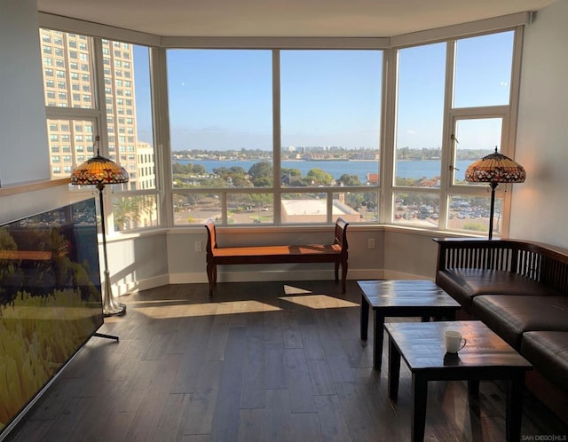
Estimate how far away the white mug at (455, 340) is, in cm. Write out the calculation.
Endpoints: (454, 330), (454, 354)
Physical size ≈ 11.6 cm
Size in the image = 354 - 330 = 24 px
Focal length ≈ 430 px
Depth = focal length × physical size / size in the image = 430 × 11.6 / 24 = 207.8 cm
